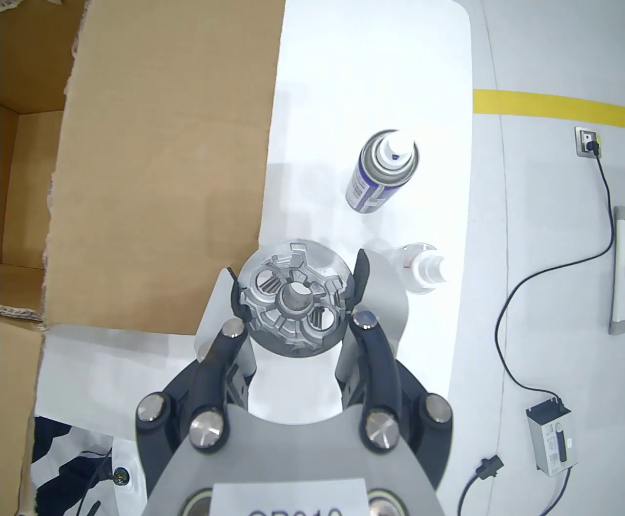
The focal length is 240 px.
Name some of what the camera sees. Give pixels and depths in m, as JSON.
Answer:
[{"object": "upright aerosol can", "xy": [383, 171], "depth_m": 0.167}, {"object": "cast metal hub", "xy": [293, 313], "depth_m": 0.111}]

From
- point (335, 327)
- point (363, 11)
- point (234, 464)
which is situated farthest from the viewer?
point (363, 11)

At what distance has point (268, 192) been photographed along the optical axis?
0.274 m

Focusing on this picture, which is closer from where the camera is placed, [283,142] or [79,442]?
[283,142]

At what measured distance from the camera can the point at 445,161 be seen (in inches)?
10.09

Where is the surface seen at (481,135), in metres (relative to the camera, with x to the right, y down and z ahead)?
(0.636, -0.435, 0.803)

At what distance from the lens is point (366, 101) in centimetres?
26.4

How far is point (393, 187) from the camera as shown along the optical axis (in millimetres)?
178

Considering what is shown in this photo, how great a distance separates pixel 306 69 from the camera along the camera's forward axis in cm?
27.1

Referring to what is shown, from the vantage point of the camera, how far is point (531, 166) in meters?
0.788

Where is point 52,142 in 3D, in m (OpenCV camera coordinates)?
(-0.346, -0.156, 0.296)

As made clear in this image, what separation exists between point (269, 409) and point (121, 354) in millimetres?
197

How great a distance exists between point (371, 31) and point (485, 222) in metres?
0.773

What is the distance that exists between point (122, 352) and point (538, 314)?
3.759 ft

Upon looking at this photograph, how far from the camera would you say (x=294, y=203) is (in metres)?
0.271

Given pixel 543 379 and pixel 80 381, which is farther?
pixel 543 379

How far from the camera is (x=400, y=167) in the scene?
0.162m

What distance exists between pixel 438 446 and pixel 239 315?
0.266 ft
